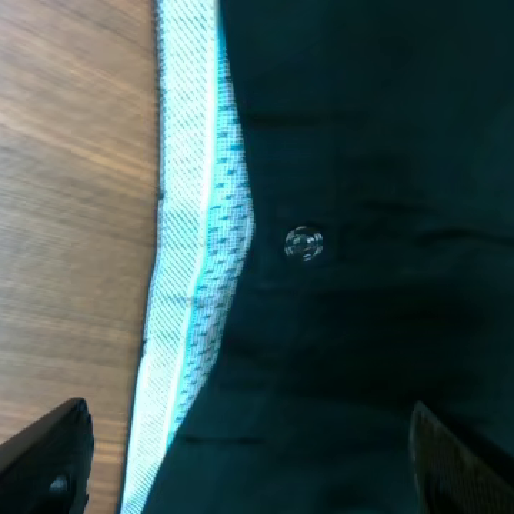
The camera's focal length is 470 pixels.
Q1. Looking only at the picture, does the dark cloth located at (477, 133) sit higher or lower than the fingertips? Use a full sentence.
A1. The dark cloth located at (477, 133) is higher in the picture.

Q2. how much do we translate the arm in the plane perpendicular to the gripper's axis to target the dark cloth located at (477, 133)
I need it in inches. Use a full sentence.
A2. Pointing the fingers straight at the dark cloth calls for a shift of 4.0 inches right and 1.2 inches up.

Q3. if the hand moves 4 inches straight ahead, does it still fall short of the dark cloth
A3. Yes.

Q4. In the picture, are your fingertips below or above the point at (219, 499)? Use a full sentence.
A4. The fingertips appear above the point at (219, 499) in the picture.

